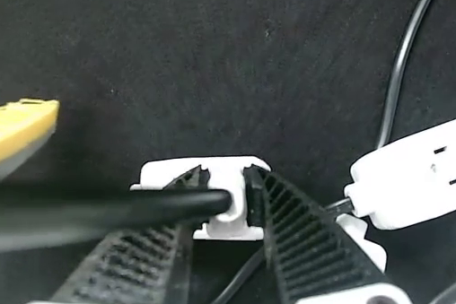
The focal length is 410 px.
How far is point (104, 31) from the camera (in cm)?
19.6
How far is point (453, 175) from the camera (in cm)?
14.4
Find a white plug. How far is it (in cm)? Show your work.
Pixel: (439, 169)
Endpoints: (407, 136), (439, 215)
Span in the image = √((439 - 407)² + (215 - 136)²) = 85 px
Physical span ≈ 2.9 cm
Distance from the camera = focal length · physical span / span in the image = 410 · 2.9 / 85 = 14.0 cm
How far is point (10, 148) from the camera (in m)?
0.11
